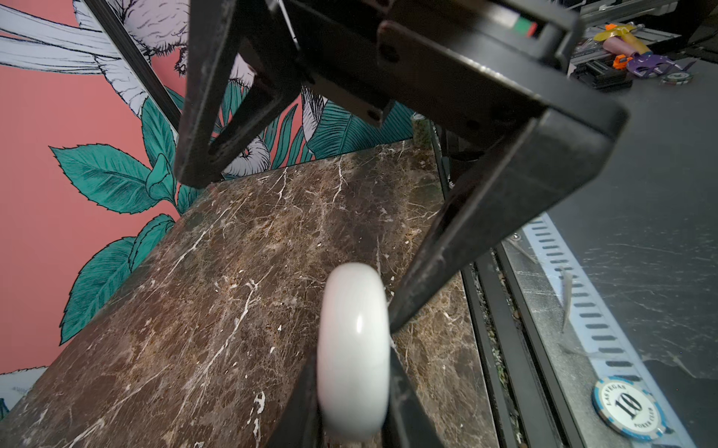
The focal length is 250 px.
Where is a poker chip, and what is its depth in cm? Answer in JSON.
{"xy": [626, 406], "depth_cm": 20.3}
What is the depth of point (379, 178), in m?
0.564
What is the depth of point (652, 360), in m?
0.224
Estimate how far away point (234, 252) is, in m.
0.528
